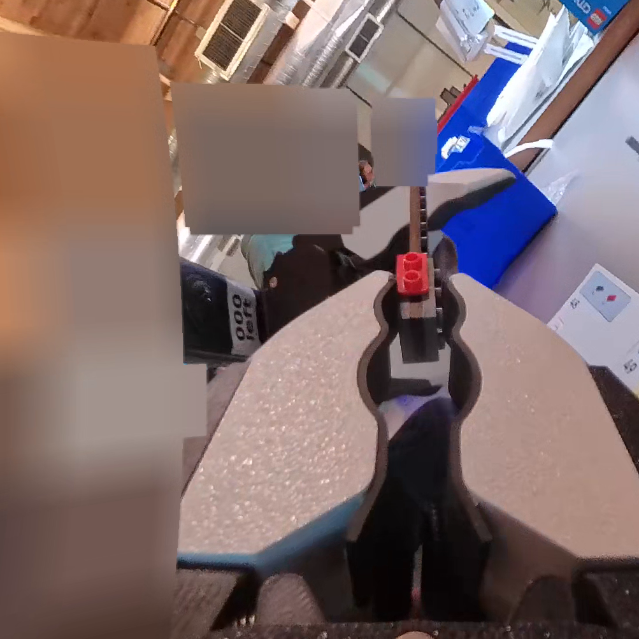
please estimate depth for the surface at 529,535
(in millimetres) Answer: Its depth is about 62 mm.
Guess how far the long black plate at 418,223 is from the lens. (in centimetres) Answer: The long black plate at 418,223 sits about 14.8 cm away.
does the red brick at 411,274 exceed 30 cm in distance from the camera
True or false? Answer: False
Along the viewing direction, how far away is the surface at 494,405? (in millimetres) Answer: 82 mm or so.
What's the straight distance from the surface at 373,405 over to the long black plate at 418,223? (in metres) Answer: My estimate is 0.077 m.
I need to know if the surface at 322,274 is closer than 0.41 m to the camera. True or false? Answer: True
